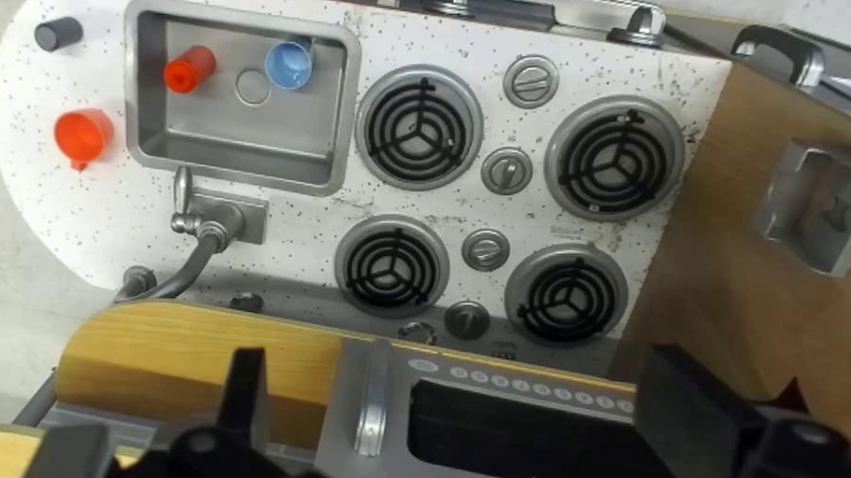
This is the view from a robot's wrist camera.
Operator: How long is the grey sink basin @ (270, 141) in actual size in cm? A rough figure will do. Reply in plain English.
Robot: The span of the grey sink basin @ (270, 141) along its longest direction is 25 cm.
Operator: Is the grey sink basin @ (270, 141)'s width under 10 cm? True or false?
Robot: False.
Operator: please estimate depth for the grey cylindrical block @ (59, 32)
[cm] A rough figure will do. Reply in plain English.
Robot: Looking through the camera, the grey cylindrical block @ (59, 32) is about 68 cm away.
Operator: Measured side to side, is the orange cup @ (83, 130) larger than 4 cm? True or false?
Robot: True.
